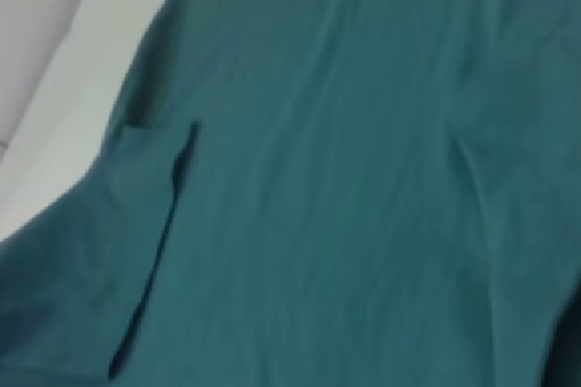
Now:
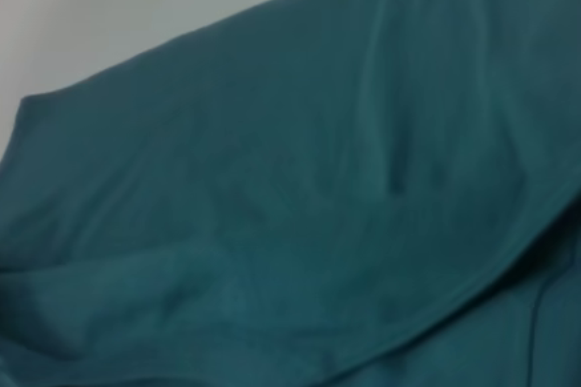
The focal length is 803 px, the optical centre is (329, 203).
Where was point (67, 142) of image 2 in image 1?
out of view
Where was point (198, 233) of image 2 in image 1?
out of view
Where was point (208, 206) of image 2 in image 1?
out of view
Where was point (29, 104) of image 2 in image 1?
out of view
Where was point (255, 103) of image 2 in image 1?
out of view
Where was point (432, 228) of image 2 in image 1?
out of view
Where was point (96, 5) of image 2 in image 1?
out of view
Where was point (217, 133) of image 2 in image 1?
out of view
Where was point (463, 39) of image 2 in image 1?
out of view
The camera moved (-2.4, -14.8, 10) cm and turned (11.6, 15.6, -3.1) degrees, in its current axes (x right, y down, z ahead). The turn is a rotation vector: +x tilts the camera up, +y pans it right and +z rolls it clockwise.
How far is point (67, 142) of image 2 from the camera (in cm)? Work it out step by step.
In image 1: out of view, so can't triangulate
Depth by eye ~ 63.1 cm
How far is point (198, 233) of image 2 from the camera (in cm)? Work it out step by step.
In image 1: out of view, so can't triangulate
Depth by eye ~ 45.5 cm
